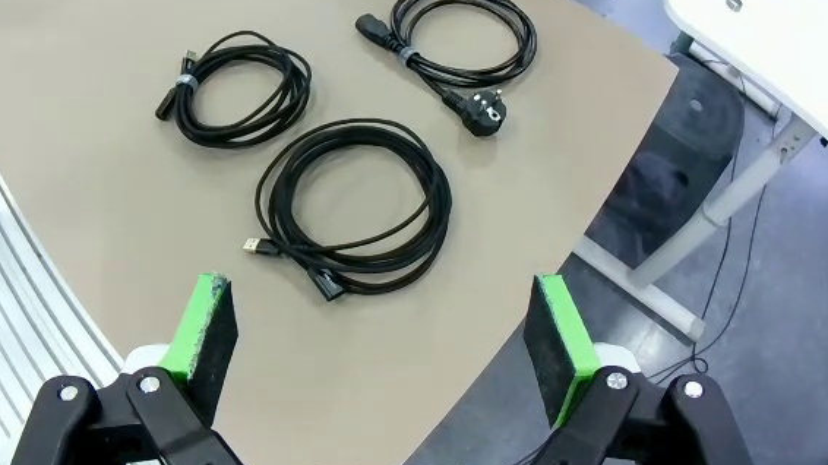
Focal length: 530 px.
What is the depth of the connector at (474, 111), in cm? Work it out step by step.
Physical size ≈ 3.7 cm
Edges: (474, 94), (474, 135)
Size in pixels = 135 − 94 = 41 px
Depth = focal length × physical size / size in pixels = 530 × 3.7 / 41 = 47.8 cm
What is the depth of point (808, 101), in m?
0.51
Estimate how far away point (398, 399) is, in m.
0.37
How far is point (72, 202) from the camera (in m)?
0.46
